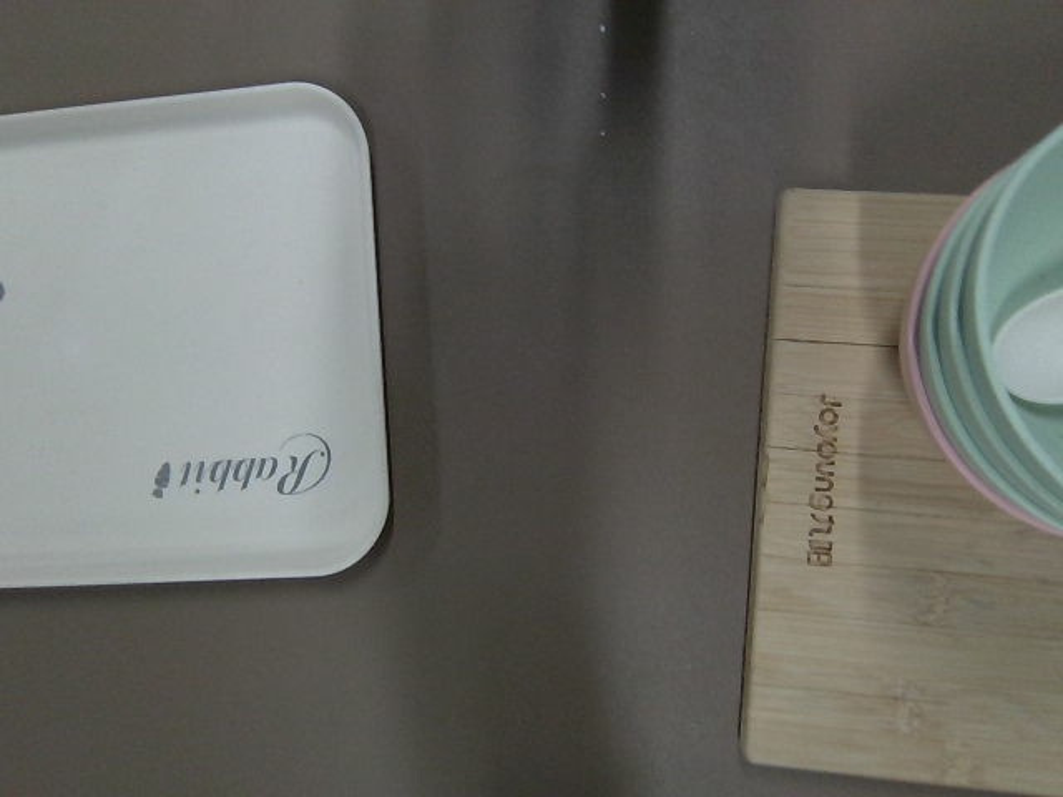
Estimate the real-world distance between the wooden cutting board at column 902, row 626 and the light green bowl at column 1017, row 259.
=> Around 0.152 m.
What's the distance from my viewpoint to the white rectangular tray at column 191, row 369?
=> Around 0.359 m.
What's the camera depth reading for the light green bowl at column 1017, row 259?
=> Around 0.252 m.
